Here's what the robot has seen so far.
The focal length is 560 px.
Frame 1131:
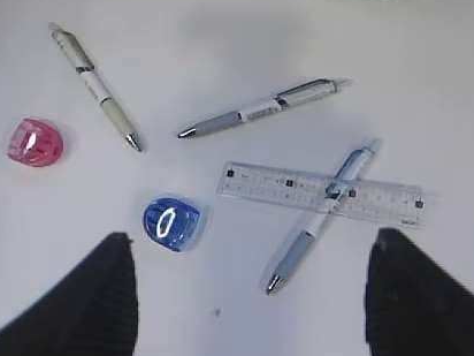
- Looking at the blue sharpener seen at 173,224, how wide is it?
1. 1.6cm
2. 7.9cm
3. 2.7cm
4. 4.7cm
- 4
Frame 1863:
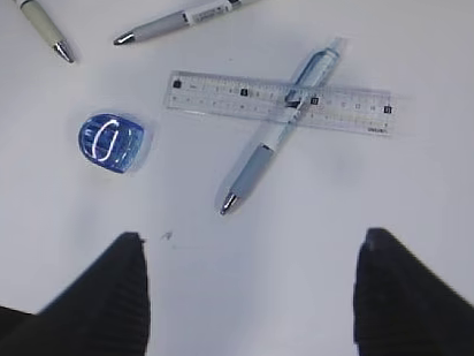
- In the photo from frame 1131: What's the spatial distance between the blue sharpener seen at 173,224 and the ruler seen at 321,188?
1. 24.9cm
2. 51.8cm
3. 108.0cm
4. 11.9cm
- 4
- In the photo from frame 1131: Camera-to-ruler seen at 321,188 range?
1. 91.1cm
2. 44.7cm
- 2
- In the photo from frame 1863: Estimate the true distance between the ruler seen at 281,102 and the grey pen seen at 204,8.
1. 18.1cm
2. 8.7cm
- 2
